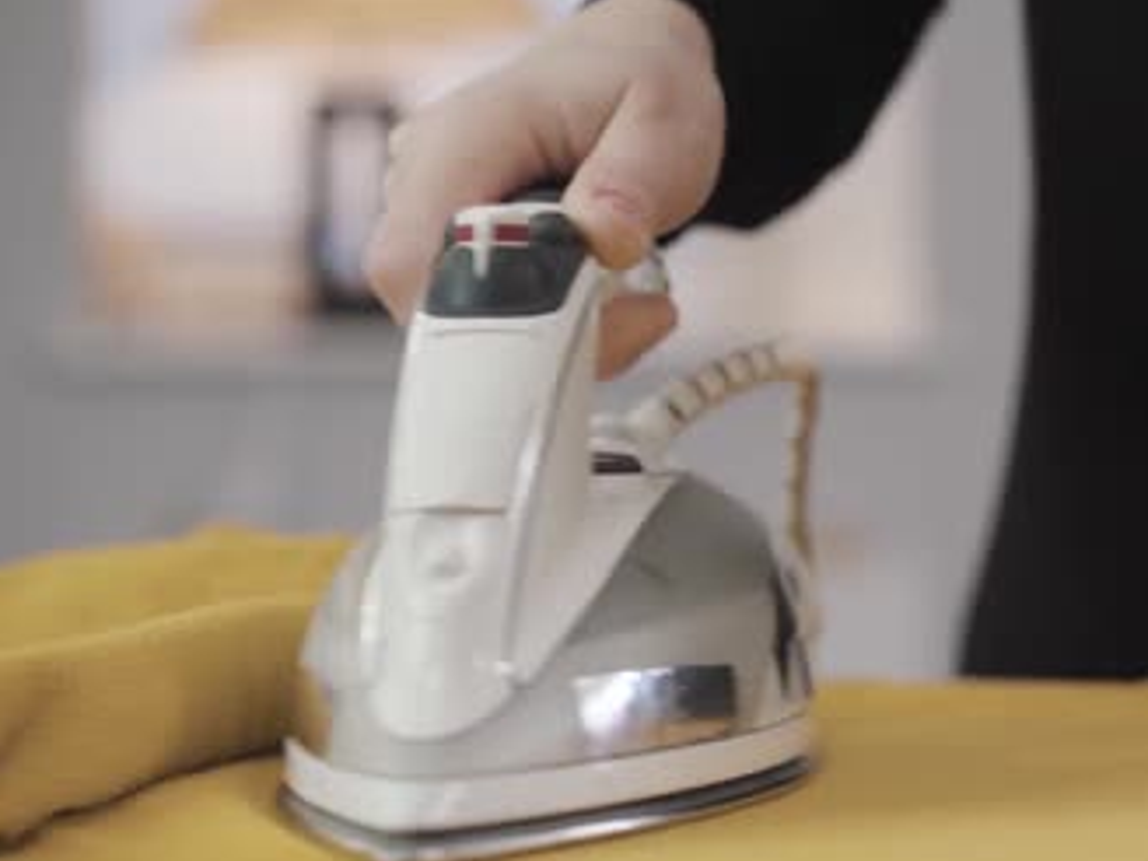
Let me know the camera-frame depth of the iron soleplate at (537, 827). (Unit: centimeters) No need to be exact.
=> Around 74 centimeters.
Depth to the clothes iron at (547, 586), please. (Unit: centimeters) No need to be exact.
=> That's 76 centimeters.
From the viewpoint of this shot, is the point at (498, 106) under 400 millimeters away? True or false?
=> False
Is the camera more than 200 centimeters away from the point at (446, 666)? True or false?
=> False
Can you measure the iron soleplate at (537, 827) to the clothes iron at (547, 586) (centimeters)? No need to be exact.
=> My estimate is 6 centimeters.
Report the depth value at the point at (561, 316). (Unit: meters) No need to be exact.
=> 0.78 meters, roughly.
